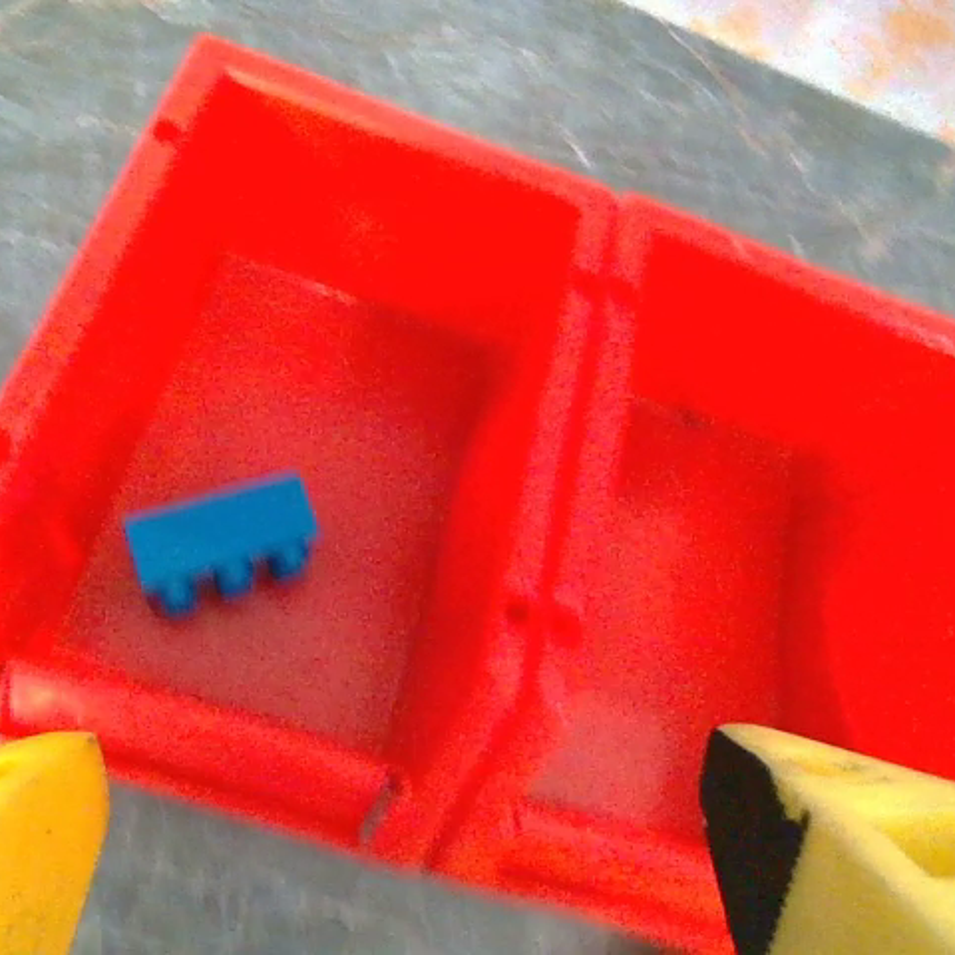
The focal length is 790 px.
### Right or left — which way should the gripper go to back away from the blue lego at (217, 536)?
right

### Toward which side of the frame must the blue lego at (217, 536) be moved to get to the red tray at (655, 482)? Say left or right.
right

